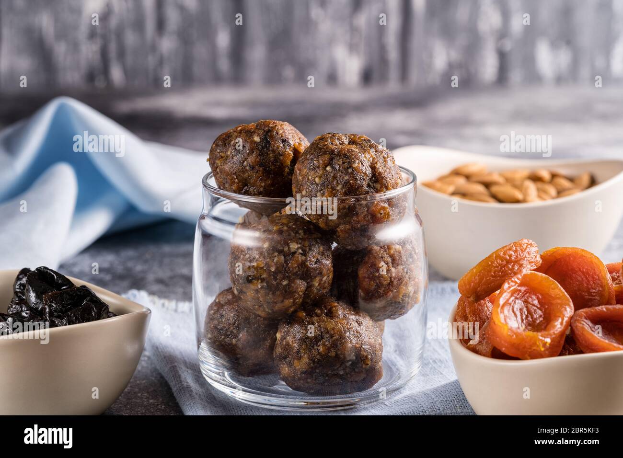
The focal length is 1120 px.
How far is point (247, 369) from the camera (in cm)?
40.0
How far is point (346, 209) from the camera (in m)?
0.38
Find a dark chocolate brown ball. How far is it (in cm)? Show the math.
Position in the image: (329, 349)
Edges: (274, 345), (382, 354)
Span in pixels = √((382 − 274)² + (354 − 345)²) = 108 px
Real span ≈ 3.7 cm
Depth = focal length × real span / span in pixels = 1120 × 3.7 / 108 = 38.4 cm
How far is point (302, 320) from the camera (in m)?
0.38
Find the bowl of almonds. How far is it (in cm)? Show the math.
Position in the image: (508, 184)
Edges: (421, 183), (594, 183)
Span in pixels = 594 − 421 = 173 px
Real span ≈ 8.6 cm
Depth = focal length × real span / span in pixels = 1120 × 8.6 / 173 = 55.7 cm
